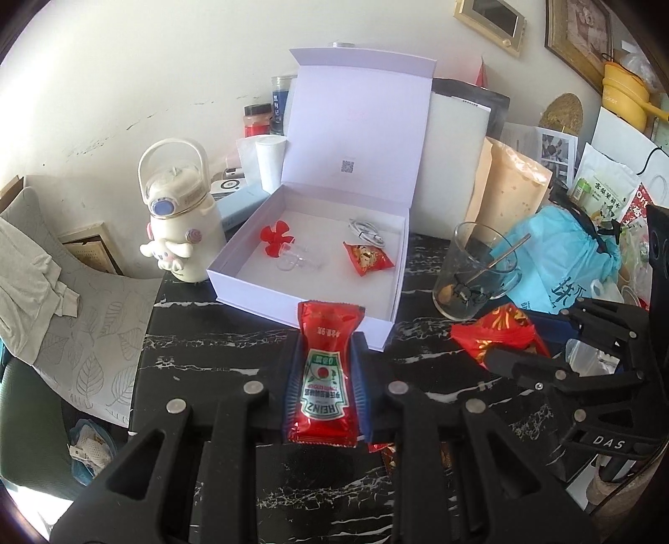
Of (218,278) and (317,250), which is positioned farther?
(317,250)

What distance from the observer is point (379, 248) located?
382mm

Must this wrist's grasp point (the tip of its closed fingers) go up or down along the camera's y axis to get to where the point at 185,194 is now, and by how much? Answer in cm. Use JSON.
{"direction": "up", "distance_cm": 11.9}

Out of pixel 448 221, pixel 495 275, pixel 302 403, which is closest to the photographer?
pixel 302 403

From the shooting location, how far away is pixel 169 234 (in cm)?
26.4

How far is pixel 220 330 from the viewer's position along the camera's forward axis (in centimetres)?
29.3

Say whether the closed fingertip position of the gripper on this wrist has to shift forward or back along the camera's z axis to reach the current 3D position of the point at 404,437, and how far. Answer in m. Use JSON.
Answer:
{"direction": "back", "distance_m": 0.076}

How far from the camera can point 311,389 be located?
0.107 m

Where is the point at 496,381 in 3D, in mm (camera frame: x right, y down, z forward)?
(213, 141, 247)

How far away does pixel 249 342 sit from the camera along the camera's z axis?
0.286 metres

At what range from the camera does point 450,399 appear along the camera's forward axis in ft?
0.784

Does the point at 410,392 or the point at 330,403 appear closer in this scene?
the point at 410,392

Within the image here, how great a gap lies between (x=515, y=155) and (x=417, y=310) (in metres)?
0.296

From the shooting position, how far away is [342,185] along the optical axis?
403 millimetres

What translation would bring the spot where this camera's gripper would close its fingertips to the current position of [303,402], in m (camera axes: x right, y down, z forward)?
(-0.010, 0.025, -0.027)

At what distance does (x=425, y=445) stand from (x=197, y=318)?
0.320 metres

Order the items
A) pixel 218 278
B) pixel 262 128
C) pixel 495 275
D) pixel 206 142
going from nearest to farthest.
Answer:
pixel 495 275, pixel 218 278, pixel 262 128, pixel 206 142

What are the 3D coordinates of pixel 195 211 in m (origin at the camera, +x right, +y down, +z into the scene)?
(-0.154, -0.067, 0.270)

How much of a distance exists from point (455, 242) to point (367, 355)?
212 mm

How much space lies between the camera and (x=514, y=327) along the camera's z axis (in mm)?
113

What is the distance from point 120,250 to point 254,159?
2.173 ft

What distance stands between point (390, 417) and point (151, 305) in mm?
784

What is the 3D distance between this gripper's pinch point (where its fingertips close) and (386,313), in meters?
0.201

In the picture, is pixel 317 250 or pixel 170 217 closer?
pixel 170 217

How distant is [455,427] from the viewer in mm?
60

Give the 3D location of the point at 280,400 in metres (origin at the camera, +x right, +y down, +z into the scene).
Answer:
(-0.014, 0.042, 0.073)

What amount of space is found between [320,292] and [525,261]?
30.6cm
